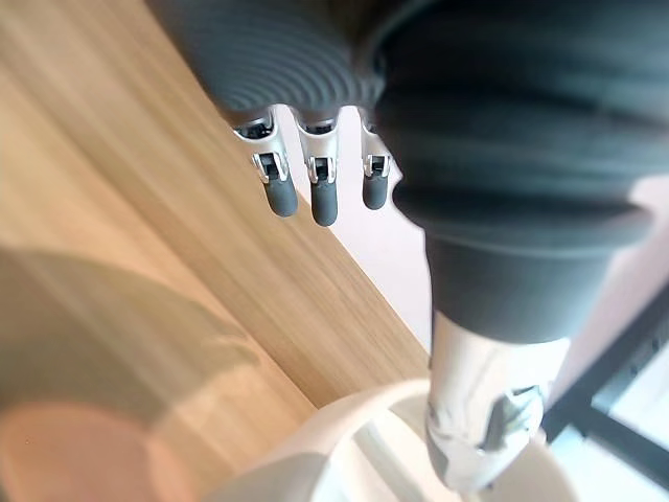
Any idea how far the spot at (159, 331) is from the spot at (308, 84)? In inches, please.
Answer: 4.7 in.
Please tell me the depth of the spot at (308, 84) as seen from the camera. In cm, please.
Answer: 6.7 cm.
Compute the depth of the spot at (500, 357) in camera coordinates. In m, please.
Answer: 0.059 m.
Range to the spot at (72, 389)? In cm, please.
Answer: 12.3 cm.
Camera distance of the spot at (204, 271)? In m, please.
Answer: 0.141 m.
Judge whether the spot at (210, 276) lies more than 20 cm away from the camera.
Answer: No.
